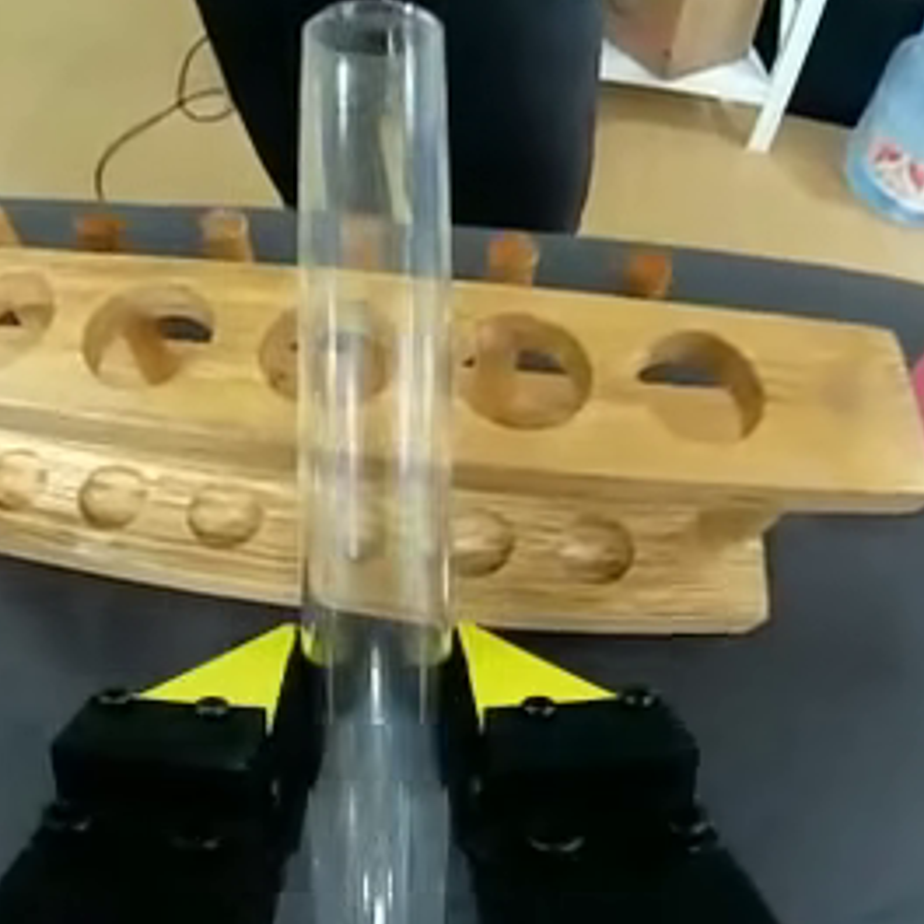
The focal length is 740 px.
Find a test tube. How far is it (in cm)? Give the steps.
Position in the image: (372, 64)
Edge pixels: (302, 570), (449, 570)
Span in pixels = 449 - 302 = 147 px
Physical span: about 2.0 cm
Distance from the camera = focal length * physical span / span in pixels = 740 * 2.0 / 147 = 10.1 cm
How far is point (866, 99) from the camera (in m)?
1.420
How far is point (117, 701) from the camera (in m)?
0.079
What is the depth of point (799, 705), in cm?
15.6
